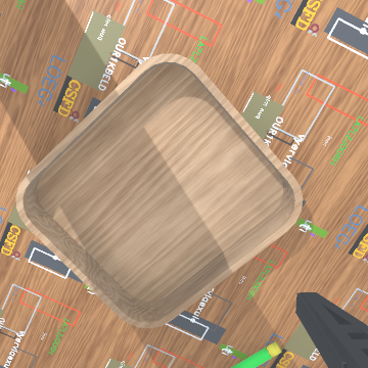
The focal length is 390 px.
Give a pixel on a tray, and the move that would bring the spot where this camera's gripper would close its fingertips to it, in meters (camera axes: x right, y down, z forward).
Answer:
(159, 193), offset (-0.010, -0.022, 0.292)

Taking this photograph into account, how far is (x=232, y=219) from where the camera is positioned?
402 millimetres

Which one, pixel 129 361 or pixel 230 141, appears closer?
pixel 230 141

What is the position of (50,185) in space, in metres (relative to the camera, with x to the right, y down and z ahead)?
(-0.136, 0.001, 0.387)

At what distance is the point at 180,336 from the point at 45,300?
156 mm

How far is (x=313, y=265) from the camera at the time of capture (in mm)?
420

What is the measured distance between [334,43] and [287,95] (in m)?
0.060

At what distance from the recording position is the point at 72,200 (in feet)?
1.286

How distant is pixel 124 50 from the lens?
360mm

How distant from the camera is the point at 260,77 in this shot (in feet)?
1.215

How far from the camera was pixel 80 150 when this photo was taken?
14.94 inches

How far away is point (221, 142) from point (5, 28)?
9.04 inches

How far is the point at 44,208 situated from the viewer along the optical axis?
393 mm

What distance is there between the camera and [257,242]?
37.3 centimetres

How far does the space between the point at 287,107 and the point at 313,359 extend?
281 millimetres

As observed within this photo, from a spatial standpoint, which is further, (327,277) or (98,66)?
(327,277)

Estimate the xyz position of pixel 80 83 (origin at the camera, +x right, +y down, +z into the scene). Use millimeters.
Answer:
(-98, -96, 366)
